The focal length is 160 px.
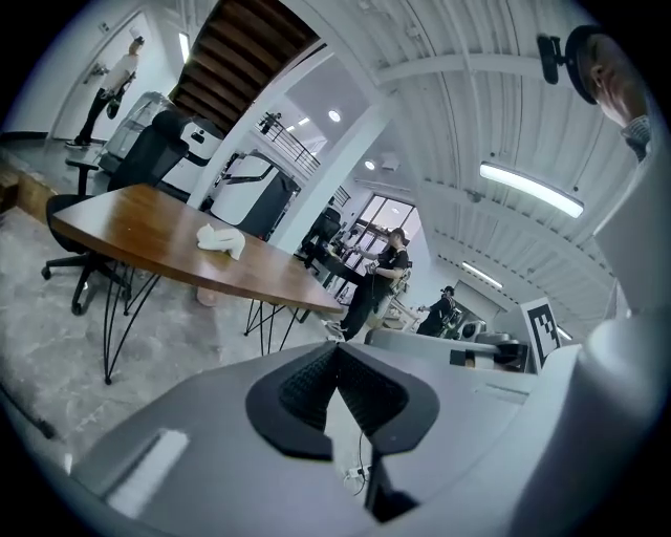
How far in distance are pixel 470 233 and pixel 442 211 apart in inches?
31.90

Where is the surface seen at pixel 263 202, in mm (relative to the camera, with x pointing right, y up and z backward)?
(-793, 709, -1595)

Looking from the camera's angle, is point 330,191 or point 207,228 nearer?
point 207,228

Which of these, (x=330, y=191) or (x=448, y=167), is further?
(x=448, y=167)

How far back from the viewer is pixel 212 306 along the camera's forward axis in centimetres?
113.6

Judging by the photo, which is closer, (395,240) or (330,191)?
(330,191)

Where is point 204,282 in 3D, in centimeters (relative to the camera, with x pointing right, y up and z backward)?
(-31.4, -3.8, -31.8)

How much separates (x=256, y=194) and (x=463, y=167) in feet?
8.958

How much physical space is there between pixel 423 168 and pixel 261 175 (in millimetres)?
2553

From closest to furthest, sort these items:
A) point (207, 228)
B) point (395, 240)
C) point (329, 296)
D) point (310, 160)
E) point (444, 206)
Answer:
point (207, 228), point (329, 296), point (395, 240), point (444, 206), point (310, 160)

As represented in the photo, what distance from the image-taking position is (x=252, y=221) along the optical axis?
1.606 m

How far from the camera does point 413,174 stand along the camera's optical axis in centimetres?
228.6

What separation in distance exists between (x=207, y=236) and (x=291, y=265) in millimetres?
496

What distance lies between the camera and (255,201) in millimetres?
1537

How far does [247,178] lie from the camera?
1.400m

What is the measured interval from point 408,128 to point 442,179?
1078 millimetres

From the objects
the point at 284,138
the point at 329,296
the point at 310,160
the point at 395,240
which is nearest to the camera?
the point at 329,296

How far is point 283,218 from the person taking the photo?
1578 mm

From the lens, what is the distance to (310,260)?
2030 mm

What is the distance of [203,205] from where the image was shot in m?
1.713

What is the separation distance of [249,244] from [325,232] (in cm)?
189.9

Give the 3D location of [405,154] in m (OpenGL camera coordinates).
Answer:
(1.045, 1.684, -1.968)

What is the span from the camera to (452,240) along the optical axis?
12.120 ft
